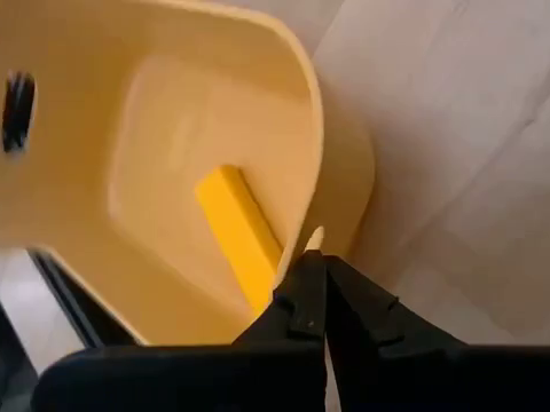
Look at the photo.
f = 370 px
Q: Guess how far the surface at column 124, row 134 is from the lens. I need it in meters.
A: 0.270 meters
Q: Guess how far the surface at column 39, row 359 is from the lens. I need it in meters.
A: 0.324 meters
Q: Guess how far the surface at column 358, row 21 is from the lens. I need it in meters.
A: 0.160 meters
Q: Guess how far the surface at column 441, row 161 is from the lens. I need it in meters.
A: 0.143 meters
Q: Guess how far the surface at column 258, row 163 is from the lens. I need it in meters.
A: 0.195 meters
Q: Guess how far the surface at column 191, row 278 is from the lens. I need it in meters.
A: 0.227 meters
